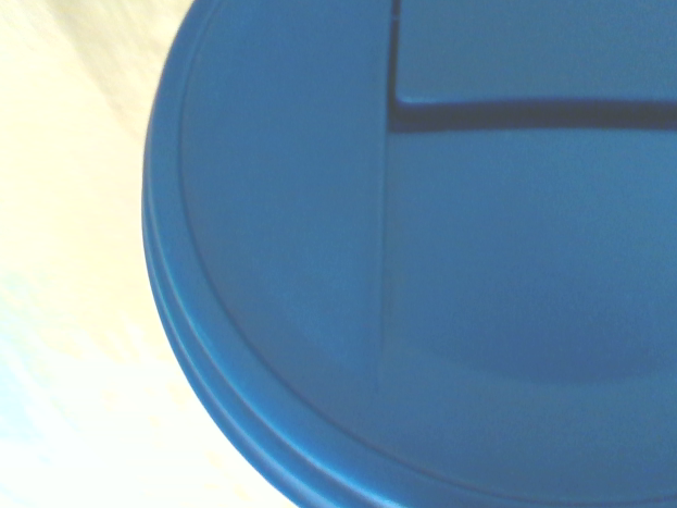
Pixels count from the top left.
From where the picture was taken, the spot at (72, 322) is about thirty-seven centimetres away.
From where the picture was taken, the spot at (118, 129) is about thirty-two centimetres away.
From where the picture was taken, the spot at (109, 286) is about thirty-six centimetres away.
From where the picture was taken, the spot at (45, 14) is about twenty-nine centimetres away.
From where the picture was taken, the spot at (17, 233) is about thirty-three centimetres away.
